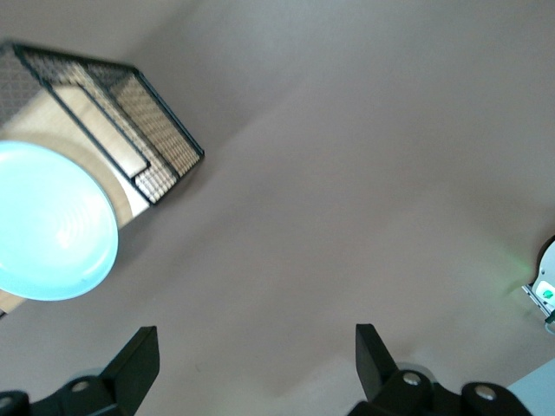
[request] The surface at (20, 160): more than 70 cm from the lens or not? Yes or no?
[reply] no
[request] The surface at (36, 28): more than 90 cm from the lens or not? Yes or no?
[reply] no
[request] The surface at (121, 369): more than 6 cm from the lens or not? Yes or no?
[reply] yes
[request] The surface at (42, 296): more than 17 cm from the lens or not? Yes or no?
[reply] yes
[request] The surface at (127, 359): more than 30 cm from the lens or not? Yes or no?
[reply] no
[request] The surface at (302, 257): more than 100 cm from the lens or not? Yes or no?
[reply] no
